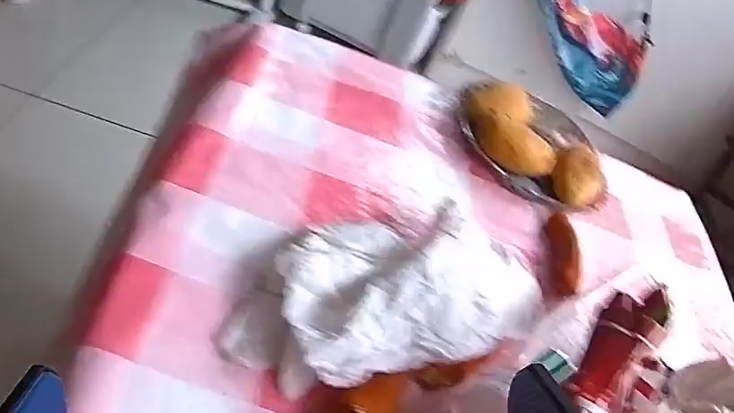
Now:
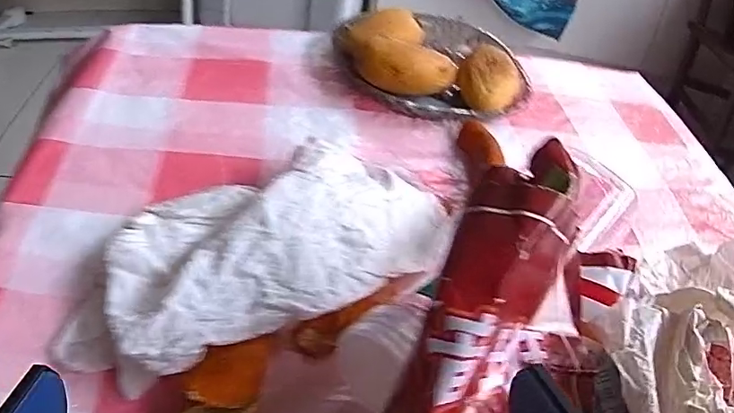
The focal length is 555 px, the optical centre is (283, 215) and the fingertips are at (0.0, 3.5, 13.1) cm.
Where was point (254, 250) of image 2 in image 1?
[418, 299]
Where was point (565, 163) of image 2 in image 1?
[666, 305]
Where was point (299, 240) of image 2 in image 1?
[449, 298]
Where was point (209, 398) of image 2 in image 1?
[367, 412]
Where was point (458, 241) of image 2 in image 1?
[592, 344]
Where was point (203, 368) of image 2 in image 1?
[365, 387]
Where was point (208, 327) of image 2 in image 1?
[377, 355]
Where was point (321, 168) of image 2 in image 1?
[464, 236]
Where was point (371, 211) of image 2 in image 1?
[495, 283]
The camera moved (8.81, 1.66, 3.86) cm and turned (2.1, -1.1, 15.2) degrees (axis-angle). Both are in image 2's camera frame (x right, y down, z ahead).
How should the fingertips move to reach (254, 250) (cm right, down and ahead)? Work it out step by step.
Same point in image 1: (418, 299)
Lens distortion: small
Without the rotation = (418, 299) rotated by (-2.1, 1.1, -15.2) degrees = (450, 280)
Disparity in x = 450 - 254 = 196 px
Pixels from centre = 450 - 283 = 167 px
Depth = (focal length * move right - pixels from centre * move ahead) / disparity = (555 * 8.81 - 167 * 3.86) / 196 = (4889.55 - 644.62) / 196 = 4244.93 / 196 = 21.7 cm
Right of the camera = (x - centre x) * depth / focal length = (254 - 283) * 21.7 / 555 = -1.1 cm
Down from the camera = (y - centre y) * depth / focal length = (250 - 215) * 21.7 / 555 = 1.4 cm
Offset = (right, down, depth) - fingertips = (-1.1, 1.4, 21.7) - (0.0, 3.5, 13.1) = (-1.1, -2.1, 8.6) cm
If I closed now, would that point be between the fingertips? no
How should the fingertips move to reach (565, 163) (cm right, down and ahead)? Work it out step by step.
Same point in image 1: (666, 305)
Lens distortion: too large to triangulate
Depth ~ 15.5 cm
Right of the camera ~ 8.7 cm
Down from the camera ~ -1.6 cm
Offset = (right, down, depth) - fingertips = (8.7, -1.6, 15.5) - (0.0, 3.5, 13.1) = (8.7, -5.1, 2.4) cm
If I closed now, would that point be between the fingertips? no
